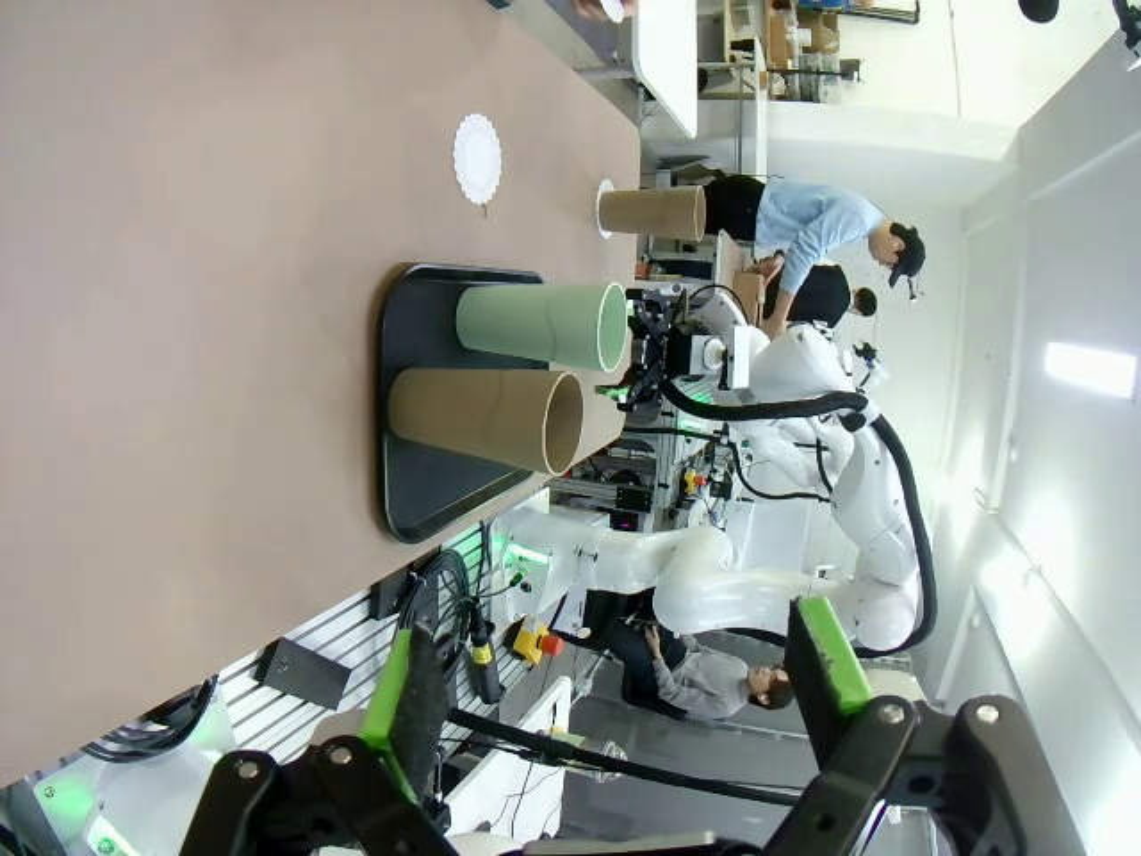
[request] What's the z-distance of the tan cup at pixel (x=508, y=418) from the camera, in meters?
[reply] It's 0.500 m away.
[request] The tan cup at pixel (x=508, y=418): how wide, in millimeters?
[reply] 73 mm, roughly.
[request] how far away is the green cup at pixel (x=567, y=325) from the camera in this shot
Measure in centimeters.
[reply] Somewhere near 58.4 cm.
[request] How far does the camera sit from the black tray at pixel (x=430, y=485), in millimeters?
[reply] Depth: 640 mm.
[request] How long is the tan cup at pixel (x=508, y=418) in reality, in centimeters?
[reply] 17.2 cm, roughly.
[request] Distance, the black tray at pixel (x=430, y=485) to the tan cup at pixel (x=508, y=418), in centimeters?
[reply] roughly 17.9 cm
